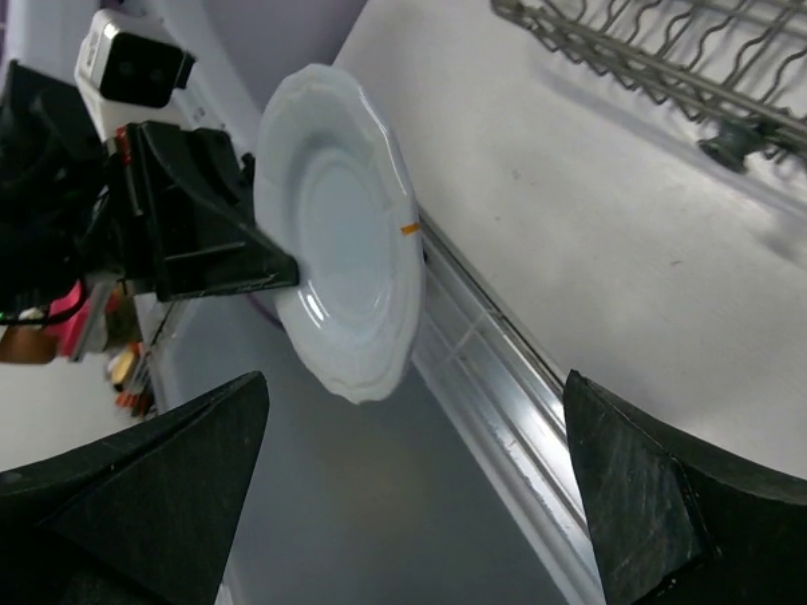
With 50 cm more along my pointing direction, would I still be short of the rack at (x=740, y=66)?
Answer:
no
Estimate how far the rack at (x=740, y=66) sits to the left or right of the gripper tips. Reply in plain English.
Answer:
The TCP must translate sideways to align with the rack at (x=740, y=66), by 20.3 cm to the right.
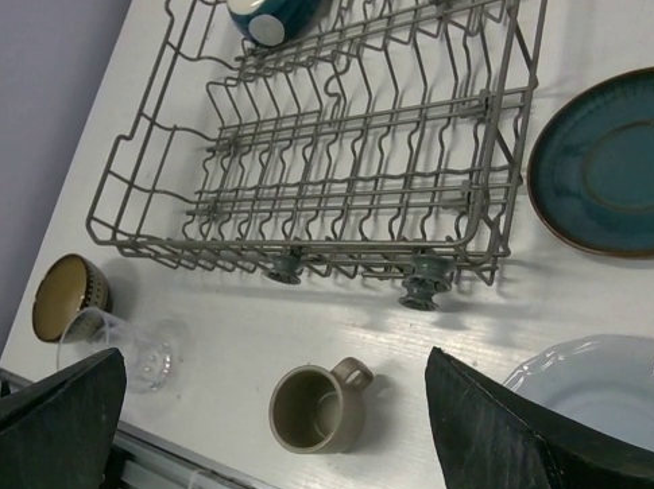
With 12 cm more along my pointing direction, would I still be short of the teal plate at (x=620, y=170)?
Answer:
yes
Estimate how far the teal plate sits to the left or right of the gripper tips. Reply in plain English.
Answer:
The TCP must translate sideways to align with the teal plate, by 23.2 cm to the right.
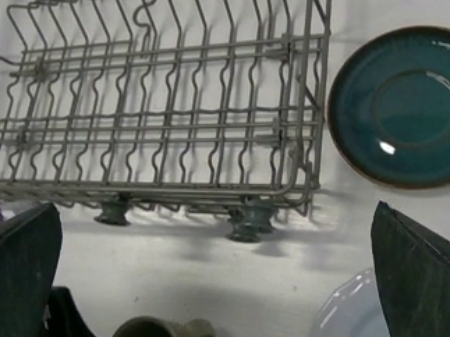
With 69 cm more along my pointing direction, would I still be short of the rack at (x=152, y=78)?
Answer:
no
Estimate how far the teal plate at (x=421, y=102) sits to the left or right of the gripper tips. Reply in plain English.
Answer:
The TCP must translate sideways to align with the teal plate, by 15.7 cm to the right.
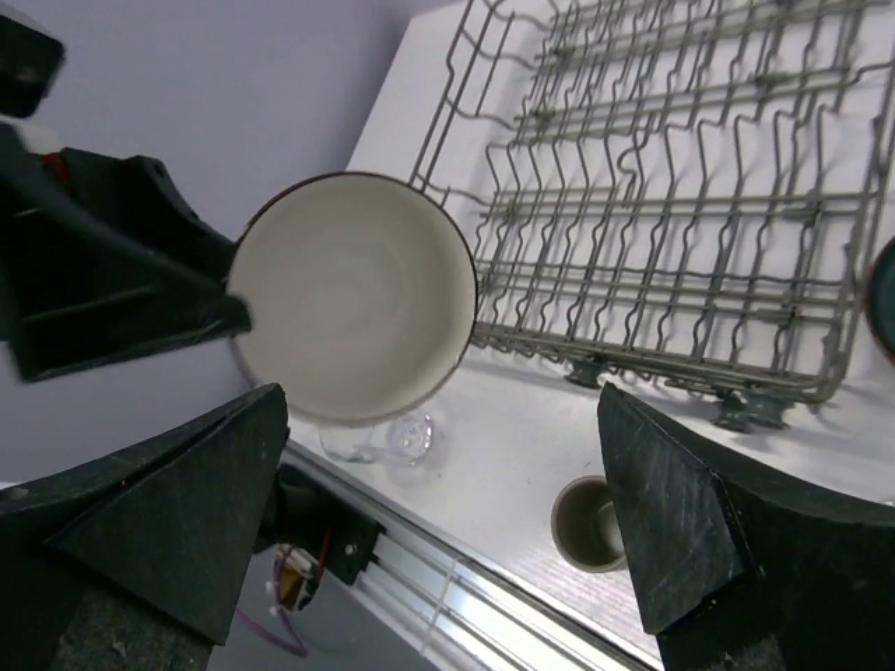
With 6 cm more along my pointing direction, would I still be short of the beige plate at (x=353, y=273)?
Answer:
yes
Estimate how far the beige plate sits to the left or right of the gripper tips. Reply in plain English.
Answer:
The TCP must translate sideways to align with the beige plate, by 4.4 cm to the left.
